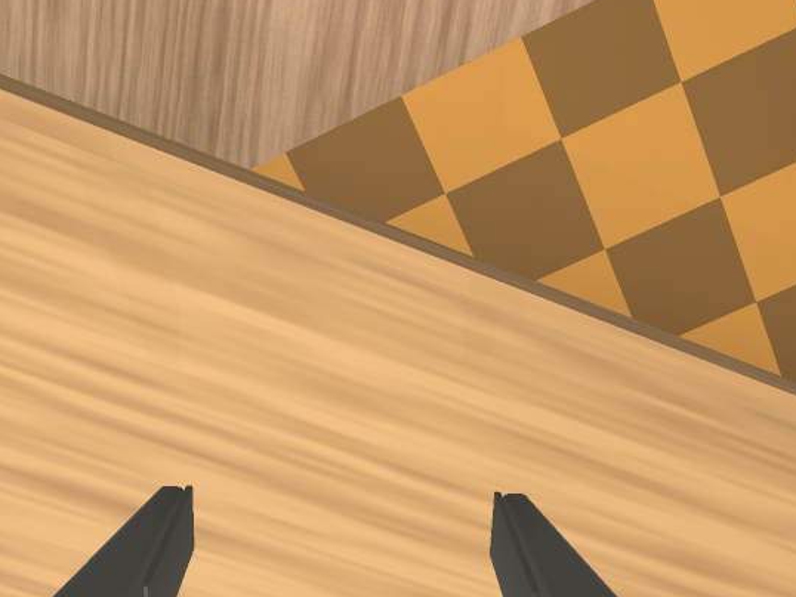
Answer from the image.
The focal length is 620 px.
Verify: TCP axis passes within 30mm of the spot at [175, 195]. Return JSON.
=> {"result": false}
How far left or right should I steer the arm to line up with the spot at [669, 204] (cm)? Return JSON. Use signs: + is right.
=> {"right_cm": 7.1}
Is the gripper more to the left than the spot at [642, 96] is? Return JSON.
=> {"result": true}
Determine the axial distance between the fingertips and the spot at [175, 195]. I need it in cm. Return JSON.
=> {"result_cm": 1.5}
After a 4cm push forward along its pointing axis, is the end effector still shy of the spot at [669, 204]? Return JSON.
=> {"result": false}
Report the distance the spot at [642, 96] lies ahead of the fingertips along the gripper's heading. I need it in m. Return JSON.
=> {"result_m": 0.019}
